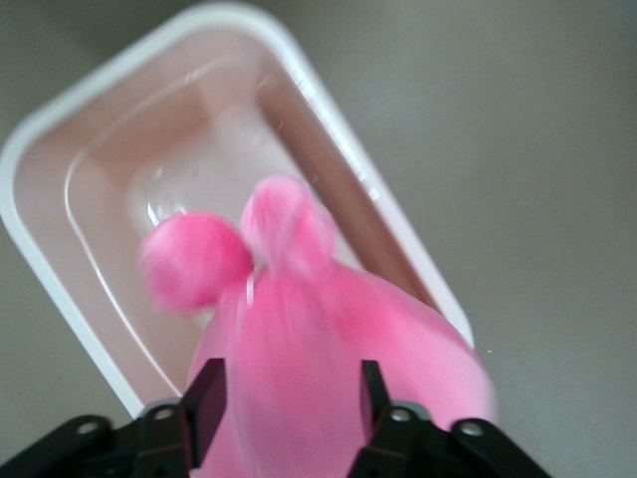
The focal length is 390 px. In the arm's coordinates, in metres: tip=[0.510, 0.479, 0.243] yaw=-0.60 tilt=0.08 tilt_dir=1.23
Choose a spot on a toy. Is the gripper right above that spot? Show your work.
Toy: at (299, 330)
Where the gripper would land: (299, 363)
Gap right in the picture ≈ -0.001 m
Gap up in the picture ≈ 0.014 m
Picture right, in the arm's axes = (cos(yaw), sin(yaw)) = (cos(-0.60), sin(-0.60)) = (0.825, -0.565)
Picture up, in the arm's axes = (-sin(yaw), cos(yaw)) = (0.565, 0.825)
Move = gap right × picture right + gap up × picture up = -0.001 × (0.825, -0.565) + 0.014 × (0.565, 0.825) = (0.007, 0.012) m
Goal = tip + move = (0.510, 0.479) + (0.007, 0.012) = (0.517, 0.491) m
Length of the move = √(0.007² + 0.012²) = 0.014 m
Lined up (within 0.02 m)? 0.014 < 0.02, so yes
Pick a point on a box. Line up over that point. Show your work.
Box: at (109, 149)
Where the gripper would land: (299, 363)
Gap right in the picture ≈ -0.187 m
Gap up in the picture ≈ 0.139 m
Picture right, in the arm's axes = (cos(yaw), sin(yaw)) = (cos(-0.60), sin(-0.60)) = (0.825, -0.565)
Picture up, in the arm's axes = (-sin(yaw), cos(yaw)) = (0.565, 0.825)
Move = gap right × picture right + gap up × picture up = -0.187 × (0.825, -0.565) + 0.139 × (0.565, 0.825) = (-0.076, 0.220) m
Goal = tip + move = (0.510, 0.479) + (-0.076, 0.220) = (0.434, 0.699) m
Length of the move = √((-0.076)² + 0.220²) = 0.233 m
Lined up before moving (within 0.02 m)? 0.233 ≥ 0.02, so no
